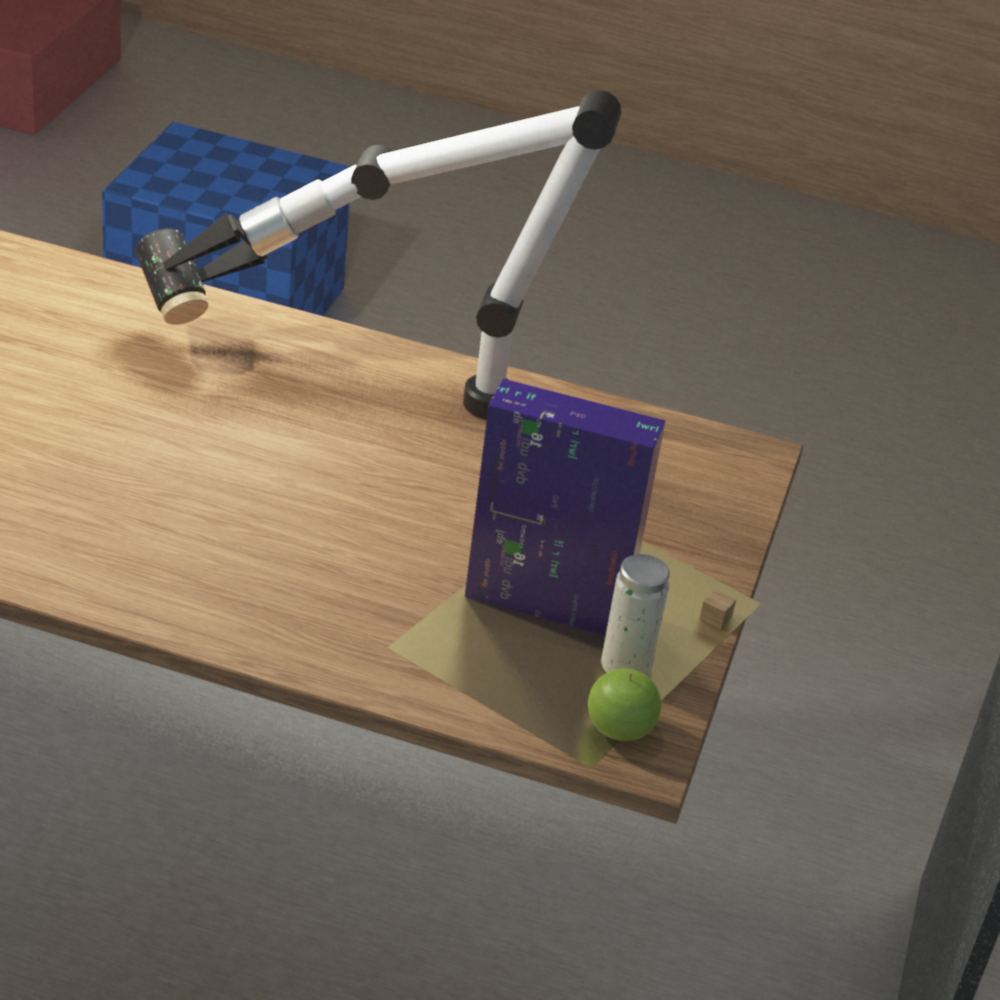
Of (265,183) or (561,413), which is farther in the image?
(265,183)

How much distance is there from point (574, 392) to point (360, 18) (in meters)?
2.502

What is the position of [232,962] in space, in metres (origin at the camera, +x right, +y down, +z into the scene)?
(-0.383, 0.662, 2.874)

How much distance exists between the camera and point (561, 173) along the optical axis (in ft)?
8.118

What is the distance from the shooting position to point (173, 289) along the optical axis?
265.9 cm

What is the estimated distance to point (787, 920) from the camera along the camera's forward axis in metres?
3.045

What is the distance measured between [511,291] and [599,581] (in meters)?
0.453

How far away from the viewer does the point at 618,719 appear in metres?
2.200

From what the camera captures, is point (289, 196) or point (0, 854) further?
point (0, 854)

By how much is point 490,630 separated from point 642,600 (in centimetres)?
21.8

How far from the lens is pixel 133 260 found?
4.013 metres

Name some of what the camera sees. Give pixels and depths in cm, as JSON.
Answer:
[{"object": "jar", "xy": [636, 614], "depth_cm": 225.2}, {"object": "box", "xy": [559, 503], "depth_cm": 228.7}]

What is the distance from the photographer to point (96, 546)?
241.3cm

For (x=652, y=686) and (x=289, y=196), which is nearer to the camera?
(x=652, y=686)

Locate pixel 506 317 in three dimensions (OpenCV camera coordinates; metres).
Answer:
(0.008, -0.237, 2.602)

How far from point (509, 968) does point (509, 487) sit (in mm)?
934

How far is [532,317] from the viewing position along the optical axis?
429.2 centimetres

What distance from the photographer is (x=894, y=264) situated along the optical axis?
15.195 ft
